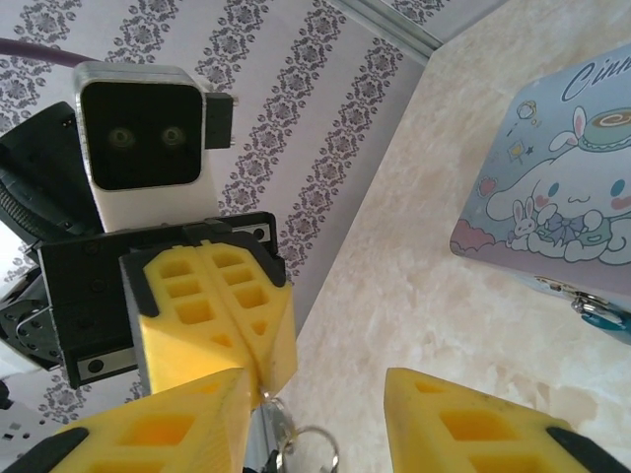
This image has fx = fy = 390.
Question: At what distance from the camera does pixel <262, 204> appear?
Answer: Approx. 740mm.

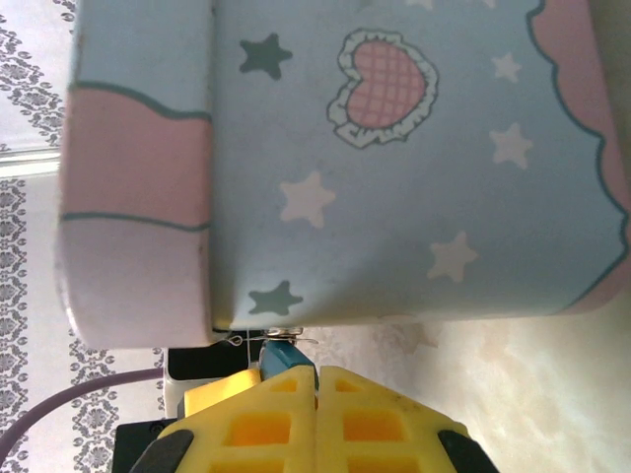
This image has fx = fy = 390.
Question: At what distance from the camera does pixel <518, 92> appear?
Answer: Approx. 66mm.

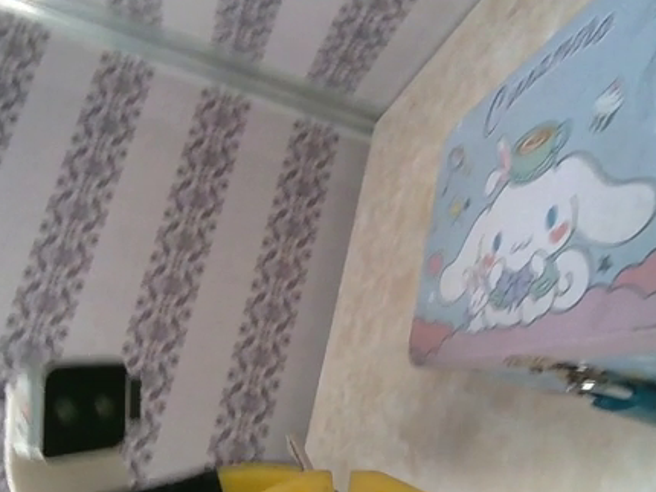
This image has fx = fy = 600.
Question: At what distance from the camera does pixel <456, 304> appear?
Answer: Approx. 255mm.

